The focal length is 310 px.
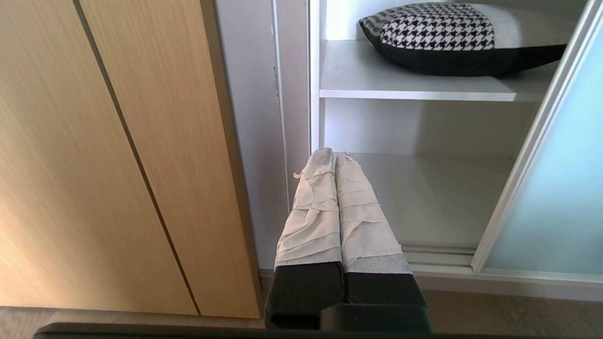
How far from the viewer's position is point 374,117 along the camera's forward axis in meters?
1.137

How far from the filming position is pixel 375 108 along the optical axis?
3.658 ft

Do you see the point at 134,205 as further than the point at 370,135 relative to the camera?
No

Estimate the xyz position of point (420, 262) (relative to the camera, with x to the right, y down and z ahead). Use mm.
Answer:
(333, 252, 856)

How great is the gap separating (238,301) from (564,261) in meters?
0.845

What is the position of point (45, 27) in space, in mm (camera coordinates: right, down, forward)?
(-336, -191, 393)

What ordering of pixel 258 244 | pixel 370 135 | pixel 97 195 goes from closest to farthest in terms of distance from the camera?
pixel 97 195 → pixel 258 244 → pixel 370 135

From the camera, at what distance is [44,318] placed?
0.823m

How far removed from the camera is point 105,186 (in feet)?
1.776

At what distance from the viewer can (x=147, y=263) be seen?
67.5 centimetres

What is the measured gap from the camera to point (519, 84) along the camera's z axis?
65.1 cm

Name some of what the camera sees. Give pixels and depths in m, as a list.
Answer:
- cushion (452,37): 0.623 m

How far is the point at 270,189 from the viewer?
26.75 inches

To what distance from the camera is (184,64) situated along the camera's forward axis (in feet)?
1.343

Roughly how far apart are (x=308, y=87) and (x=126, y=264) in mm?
563

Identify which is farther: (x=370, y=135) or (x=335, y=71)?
(x=370, y=135)

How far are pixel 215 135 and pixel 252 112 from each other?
0.124m

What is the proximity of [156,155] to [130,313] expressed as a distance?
0.569 m
